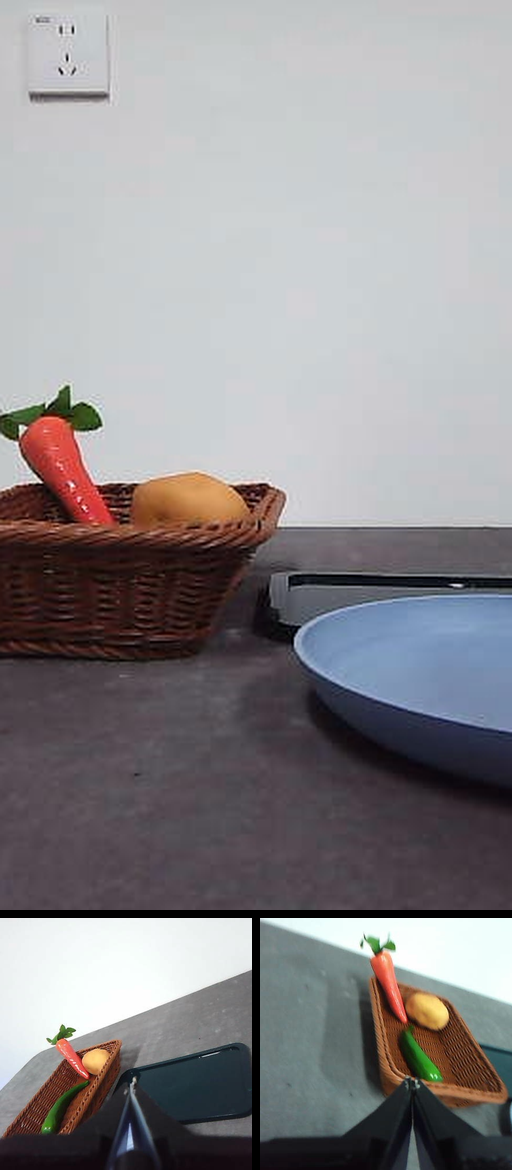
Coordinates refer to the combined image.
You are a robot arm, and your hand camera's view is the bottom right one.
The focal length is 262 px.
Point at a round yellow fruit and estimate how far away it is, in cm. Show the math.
Location: (426, 1010)
Endpoints: (408, 996), (446, 1024)
Apparent size = sqrt((446 - 408)**2 + (1024 - 996)**2) = 47 px
Physical size ~ 9.5 cm
Distance from the camera = focal length * physical size / apparent size = 262 * 9.5 / 47 = 53.0 cm
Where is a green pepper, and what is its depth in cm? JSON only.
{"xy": [418, 1058], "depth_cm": 39.2}
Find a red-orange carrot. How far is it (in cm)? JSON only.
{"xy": [387, 984], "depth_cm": 49.1}
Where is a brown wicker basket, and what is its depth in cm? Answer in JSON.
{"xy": [477, 1080], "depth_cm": 41.5}
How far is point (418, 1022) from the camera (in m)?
0.520
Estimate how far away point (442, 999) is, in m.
0.570
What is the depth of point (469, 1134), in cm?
7.9
